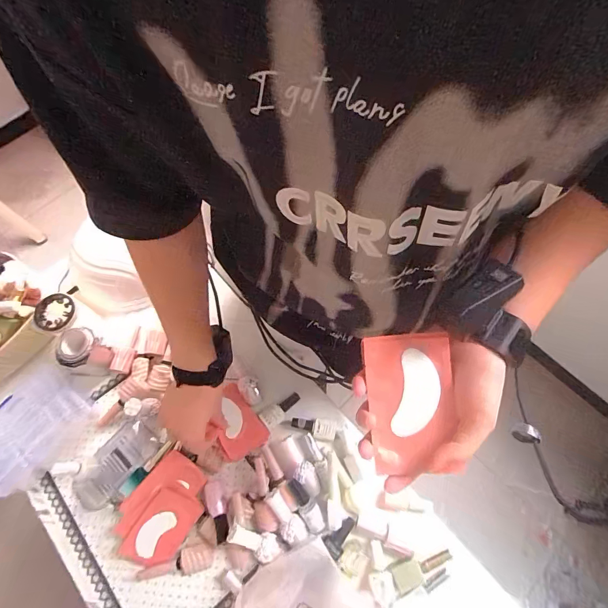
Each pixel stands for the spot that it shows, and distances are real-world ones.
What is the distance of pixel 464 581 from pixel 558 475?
3.376ft

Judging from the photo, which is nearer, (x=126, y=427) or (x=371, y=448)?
(x=371, y=448)

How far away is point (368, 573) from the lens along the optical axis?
480mm

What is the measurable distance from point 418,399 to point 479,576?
0.374m

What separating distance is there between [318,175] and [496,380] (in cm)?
20.8

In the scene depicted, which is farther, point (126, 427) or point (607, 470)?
point (607, 470)

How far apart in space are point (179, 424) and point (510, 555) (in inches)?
46.80

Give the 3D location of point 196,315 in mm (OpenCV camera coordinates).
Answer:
(-136, 14, 446)

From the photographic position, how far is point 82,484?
53.4 cm

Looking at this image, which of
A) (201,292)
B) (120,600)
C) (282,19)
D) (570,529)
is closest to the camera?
(282,19)

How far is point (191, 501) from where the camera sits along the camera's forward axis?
1.689 feet

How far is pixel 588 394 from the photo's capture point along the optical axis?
1.305 meters

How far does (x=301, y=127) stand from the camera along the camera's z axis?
0.674 ft

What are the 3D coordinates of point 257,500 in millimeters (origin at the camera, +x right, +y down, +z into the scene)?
(-67, 285, 514)

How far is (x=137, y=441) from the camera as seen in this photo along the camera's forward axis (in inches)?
22.08

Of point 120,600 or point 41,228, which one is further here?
point 41,228

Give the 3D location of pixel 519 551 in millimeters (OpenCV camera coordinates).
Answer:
(670, 768, 1097)

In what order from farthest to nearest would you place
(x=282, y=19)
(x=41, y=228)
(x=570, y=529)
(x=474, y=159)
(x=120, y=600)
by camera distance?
(x=41, y=228) → (x=570, y=529) → (x=120, y=600) → (x=474, y=159) → (x=282, y=19)

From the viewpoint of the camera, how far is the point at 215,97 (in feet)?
0.665

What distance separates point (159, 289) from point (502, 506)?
51.69 inches

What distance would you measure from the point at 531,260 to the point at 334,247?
0.166 m

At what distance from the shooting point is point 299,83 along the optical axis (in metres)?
0.182

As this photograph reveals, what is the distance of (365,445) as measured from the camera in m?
0.298
